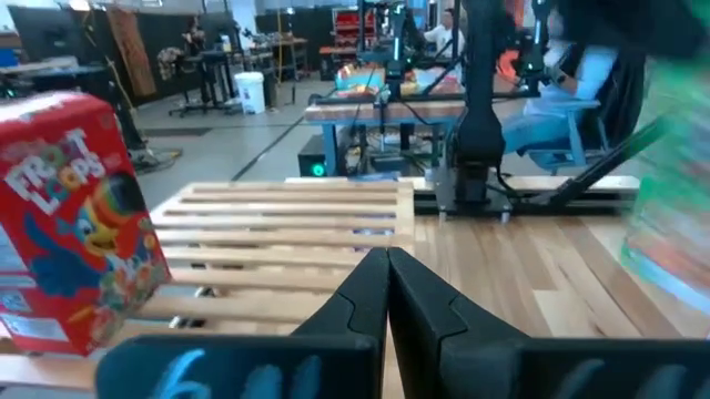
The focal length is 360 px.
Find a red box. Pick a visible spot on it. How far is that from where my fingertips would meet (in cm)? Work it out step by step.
Where the fingertips would meet: at (390, 265), depth ≈ 11.0 cm
Red box: at (82, 261), depth ≈ 18.4 cm
Forward = object depth − fingertip depth = 18.4 − 11.0 = 7.4 cm
Right of the fingertips ≈ -15.2 cm
Down from the fingertips ≈ 1.1 cm
Straight-line distance = √(forward² + right² + down²) = √(7.4² + (-15.2)² + 1.1²) = 16.9 cm
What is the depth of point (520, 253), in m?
0.539
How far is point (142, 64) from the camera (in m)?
5.276
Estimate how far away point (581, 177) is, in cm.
60.4
